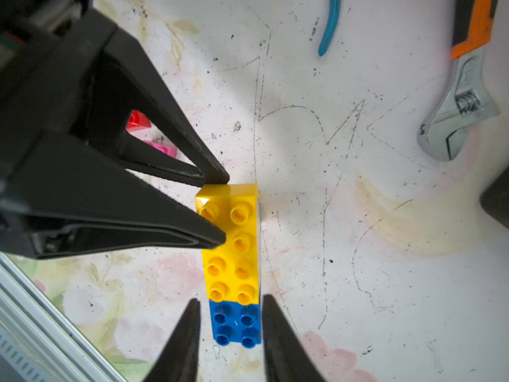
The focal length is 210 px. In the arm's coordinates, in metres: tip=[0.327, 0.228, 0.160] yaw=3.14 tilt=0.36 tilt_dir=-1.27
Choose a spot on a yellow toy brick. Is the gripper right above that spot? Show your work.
Yellow toy brick: at (226, 203)
Where the gripper would land: (235, 276)
Offset right in the image ≈ -0.004 m
Offset up in the image ≈ 0.041 m
Image right, in the arm's axes = (cos(yaw), sin(yaw)) = (cos(3.14), sin(3.14)) = (-1.000, 0.002)
Image up, in the arm's axes = (-sin(yaw), cos(yaw)) = (-0.002, -1.000)
Move = offset right · image right + offset up · image up = -0.004 · (-1.000, 0.002) + 0.041 · (-0.002, -1.000) = (0.004, -0.041) m
New position = tip + move = (0.327, 0.228) + (0.004, -0.041) = (0.331, 0.187) m
Length of the move = √(0.004² + (-0.041)²) = 0.041 m
Lined up (within 0.02 m)? 0.041 ≥ 0.02, so no
